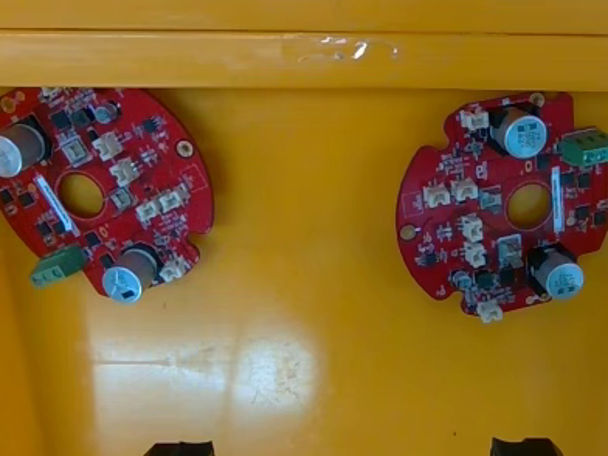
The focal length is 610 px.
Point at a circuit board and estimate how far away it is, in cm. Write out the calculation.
Location: (450, 221)
Edge pixels: (423, 289), (574, 128)
Size in pixels = √((574 - 423)² + (289 - 128)²) = 221 px
True size ≈ 8.6 cm
Distance from the camera = focal length · true size / size in pixels = 610 · 8.6 / 221 = 23.7 cm
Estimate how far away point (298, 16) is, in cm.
15.9
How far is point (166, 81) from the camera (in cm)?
16.5
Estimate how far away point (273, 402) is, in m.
0.279
